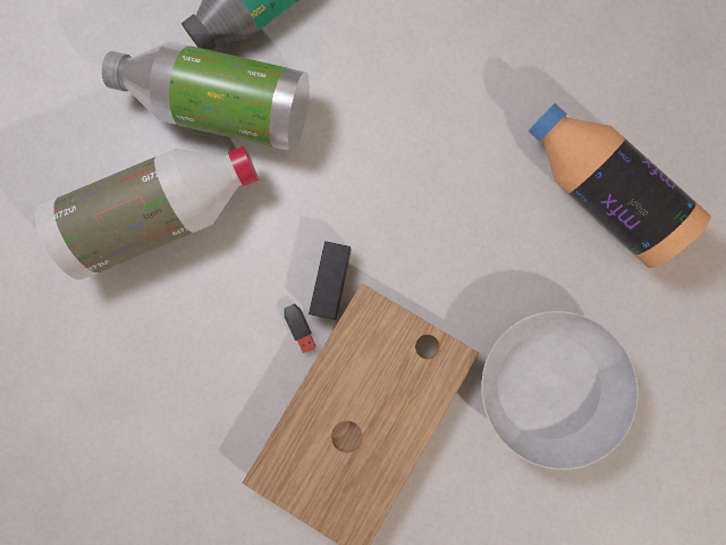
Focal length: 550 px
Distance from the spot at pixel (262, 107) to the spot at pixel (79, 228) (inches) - 6 in
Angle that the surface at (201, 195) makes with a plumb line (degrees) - 43 deg
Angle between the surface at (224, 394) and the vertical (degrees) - 90 deg
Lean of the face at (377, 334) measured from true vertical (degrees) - 90 deg
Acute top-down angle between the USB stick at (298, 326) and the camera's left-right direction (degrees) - 65 deg
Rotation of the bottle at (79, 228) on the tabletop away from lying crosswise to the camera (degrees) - 23 deg
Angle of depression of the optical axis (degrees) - 84 deg
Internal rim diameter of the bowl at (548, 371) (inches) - 5 in
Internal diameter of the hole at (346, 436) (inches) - 1 in
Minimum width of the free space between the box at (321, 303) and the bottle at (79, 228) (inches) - 3 in
